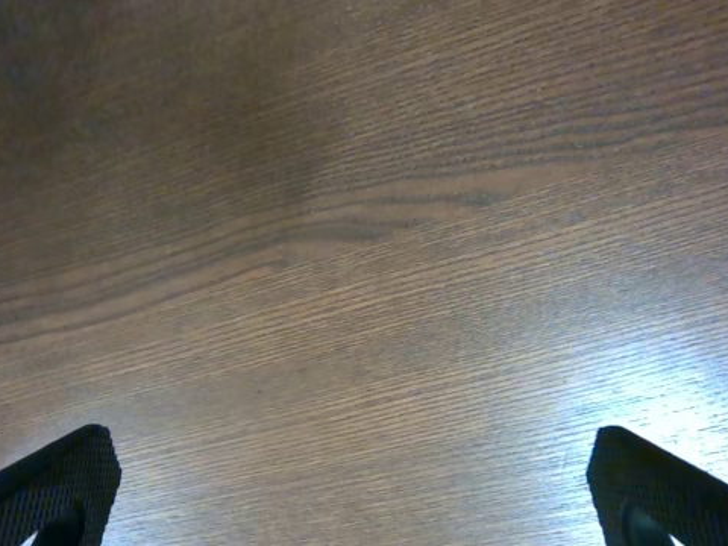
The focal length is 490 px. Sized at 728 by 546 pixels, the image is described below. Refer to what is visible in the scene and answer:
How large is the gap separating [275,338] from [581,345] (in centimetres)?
13.9

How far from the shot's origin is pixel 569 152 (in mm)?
212

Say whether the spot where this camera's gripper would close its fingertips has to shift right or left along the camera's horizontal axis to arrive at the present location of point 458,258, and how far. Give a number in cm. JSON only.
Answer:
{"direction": "right", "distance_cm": 4.5}

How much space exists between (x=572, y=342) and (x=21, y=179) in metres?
0.27

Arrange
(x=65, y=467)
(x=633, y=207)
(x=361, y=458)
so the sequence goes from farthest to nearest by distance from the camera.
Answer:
1. (x=361, y=458)
2. (x=633, y=207)
3. (x=65, y=467)

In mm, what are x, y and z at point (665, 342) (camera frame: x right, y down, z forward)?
(131, 30, 216)

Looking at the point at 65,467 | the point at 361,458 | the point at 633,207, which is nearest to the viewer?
the point at 65,467

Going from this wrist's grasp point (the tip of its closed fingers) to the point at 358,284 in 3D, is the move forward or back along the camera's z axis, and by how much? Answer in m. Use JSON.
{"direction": "forward", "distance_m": 0.132}

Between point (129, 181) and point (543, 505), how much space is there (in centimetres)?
24.8

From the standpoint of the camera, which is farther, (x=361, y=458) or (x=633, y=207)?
(x=361, y=458)

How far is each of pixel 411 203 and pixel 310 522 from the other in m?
0.16

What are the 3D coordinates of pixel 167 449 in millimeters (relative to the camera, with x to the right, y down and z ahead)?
(-99, 89, 244)

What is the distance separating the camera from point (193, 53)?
0.22 metres

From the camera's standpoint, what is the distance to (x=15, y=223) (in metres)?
0.24

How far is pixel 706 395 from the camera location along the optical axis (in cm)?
21.7

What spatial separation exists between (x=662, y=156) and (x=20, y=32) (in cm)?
29.9

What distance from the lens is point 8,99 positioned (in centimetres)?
23.4

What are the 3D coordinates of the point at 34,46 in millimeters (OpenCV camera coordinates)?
(-159, -109, 230)

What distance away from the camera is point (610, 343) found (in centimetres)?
21.9

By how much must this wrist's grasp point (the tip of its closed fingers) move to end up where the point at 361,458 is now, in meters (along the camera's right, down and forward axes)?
(0.002, 0.054, 0.140)

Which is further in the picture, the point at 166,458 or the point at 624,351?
the point at 166,458

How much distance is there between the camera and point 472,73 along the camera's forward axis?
0.21m

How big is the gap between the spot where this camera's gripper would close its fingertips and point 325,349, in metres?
0.14

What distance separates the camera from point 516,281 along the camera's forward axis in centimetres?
22.0

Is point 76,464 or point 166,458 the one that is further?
point 166,458

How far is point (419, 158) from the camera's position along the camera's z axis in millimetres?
218

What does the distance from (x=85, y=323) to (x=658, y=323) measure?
26.9 cm
